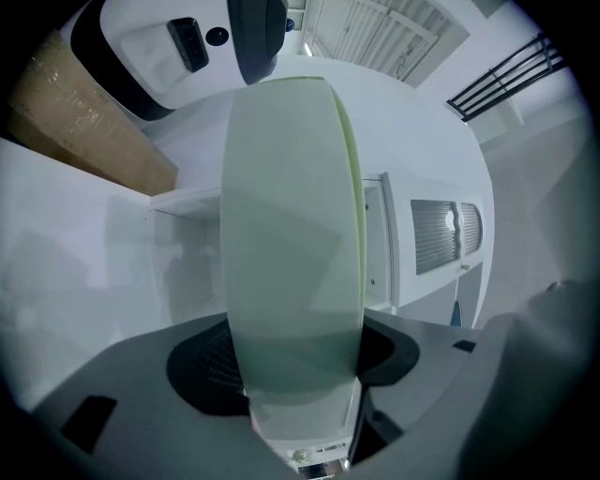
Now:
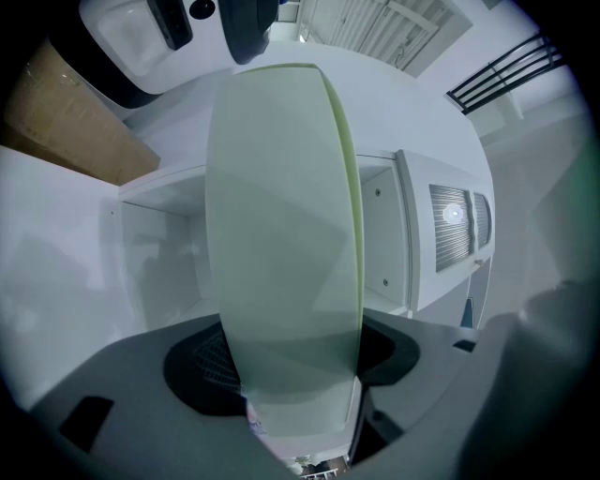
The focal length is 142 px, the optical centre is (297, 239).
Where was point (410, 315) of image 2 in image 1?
[393, 311]
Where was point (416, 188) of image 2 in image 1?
[397, 205]
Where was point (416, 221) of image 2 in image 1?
[396, 232]
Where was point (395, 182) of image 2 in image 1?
[379, 200]
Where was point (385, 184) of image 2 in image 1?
[372, 201]
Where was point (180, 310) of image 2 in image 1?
[196, 304]
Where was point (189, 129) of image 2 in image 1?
[204, 143]
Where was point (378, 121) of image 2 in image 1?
[375, 136]
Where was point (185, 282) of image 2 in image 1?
[201, 280]
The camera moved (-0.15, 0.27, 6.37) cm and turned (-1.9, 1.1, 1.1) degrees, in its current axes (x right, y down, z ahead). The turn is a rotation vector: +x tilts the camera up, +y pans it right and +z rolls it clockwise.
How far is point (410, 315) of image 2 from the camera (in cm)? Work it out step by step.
Same point in image 1: (393, 311)
Lens distortion: too large to triangulate
Depth by eye ~ 21.5 cm
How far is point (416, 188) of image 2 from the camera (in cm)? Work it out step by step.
Same point in image 1: (397, 205)
Lens distortion: too large to triangulate
Depth by eye ~ 19.3 cm
